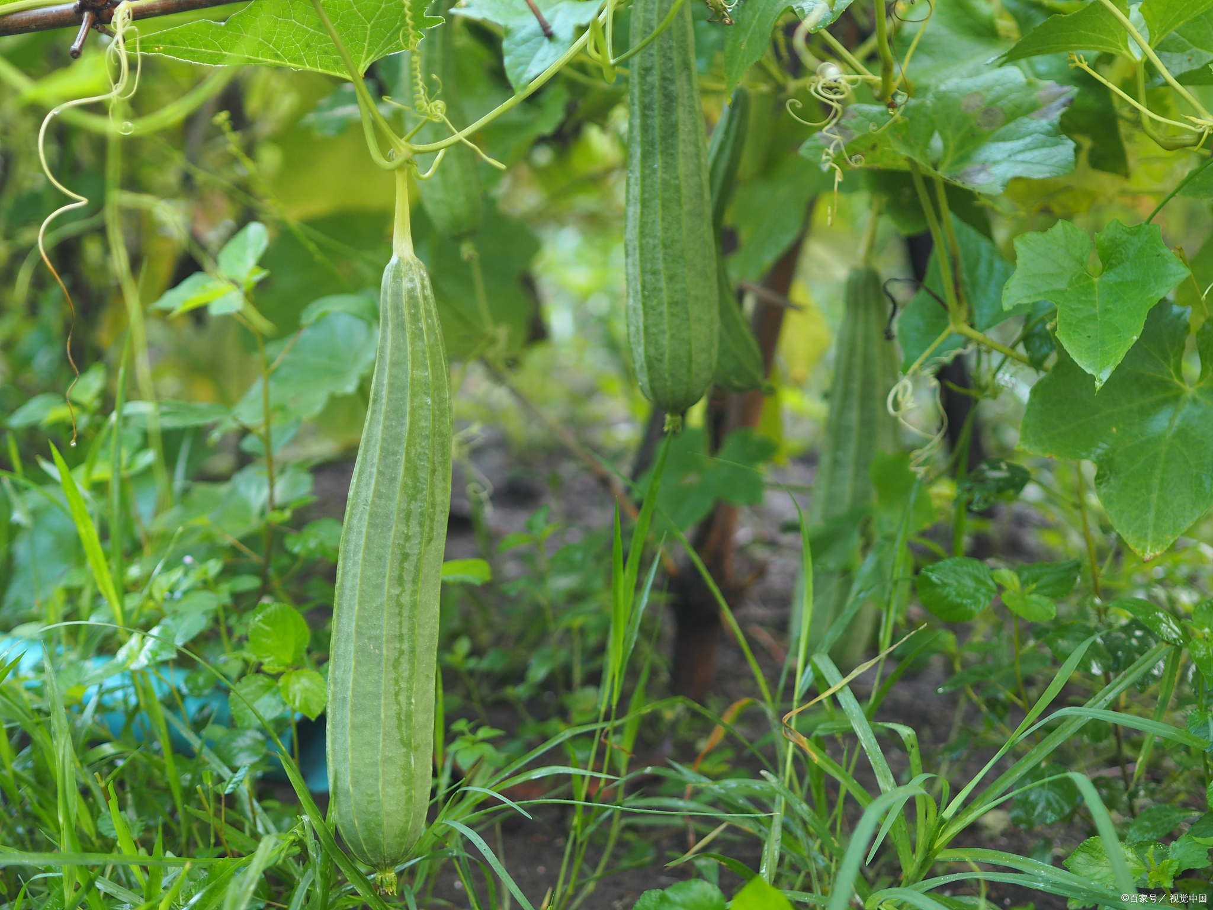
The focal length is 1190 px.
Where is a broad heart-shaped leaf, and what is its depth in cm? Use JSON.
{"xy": [961, 133], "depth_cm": 73.2}
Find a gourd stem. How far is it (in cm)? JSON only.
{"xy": [401, 218], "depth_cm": 62.1}
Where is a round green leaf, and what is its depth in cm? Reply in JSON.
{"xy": [956, 589], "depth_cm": 72.7}
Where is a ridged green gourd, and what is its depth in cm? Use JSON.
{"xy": [391, 577], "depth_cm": 61.3}
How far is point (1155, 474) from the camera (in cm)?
69.2
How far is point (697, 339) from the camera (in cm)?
70.2
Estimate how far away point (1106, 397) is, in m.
0.721
